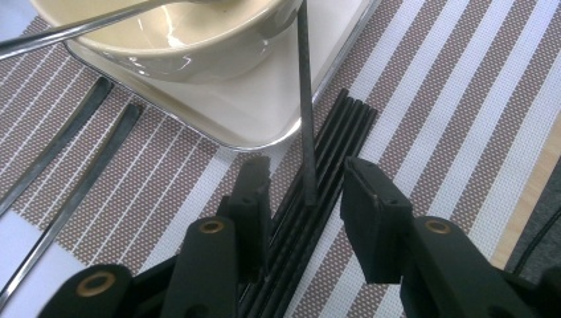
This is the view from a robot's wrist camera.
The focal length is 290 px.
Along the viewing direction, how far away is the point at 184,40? 16.2 cm or so.
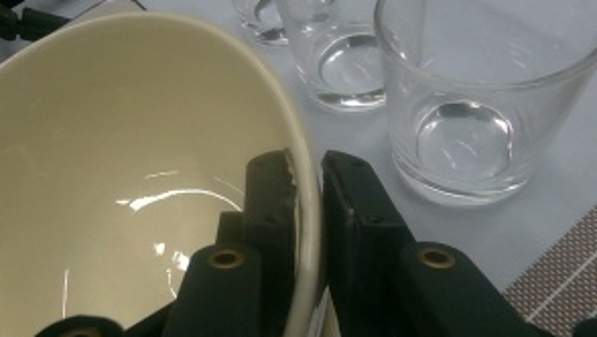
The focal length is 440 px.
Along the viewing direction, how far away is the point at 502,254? 19.0 cm or so.
